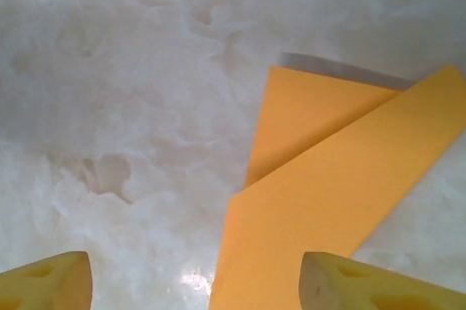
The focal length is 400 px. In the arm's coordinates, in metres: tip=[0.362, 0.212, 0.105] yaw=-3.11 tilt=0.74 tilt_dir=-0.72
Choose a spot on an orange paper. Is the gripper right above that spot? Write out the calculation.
Orange paper: at (324, 201)
Going straight down, the gripper lands at: (307, 213)
Offset right in the image ≈ 0.007 m
Offset up in the image ≈ 0.006 m
Image right, in the arm's axes = (cos(yaw), sin(yaw)) = (cos(-3.11), sin(-3.11)) = (-1.000, -0.032)
Image up, in the arm's axes = (-sin(yaw), cos(yaw)) = (0.032, -1.000)
Move = offset right × image right + offset up × image up = 0.007 × (-1.000, -0.032) + 0.006 × (0.032, -1.000) = (-0.007, -0.006) m
Target = tip + move = (0.362, 0.212) + (-0.007, -0.006) = (0.355, 0.206) m
Length of the move = √((-0.007)² + (-0.006)²) = 0.009 m
Lined up (within 0.02 m)? 0.009 < 0.02, so yes
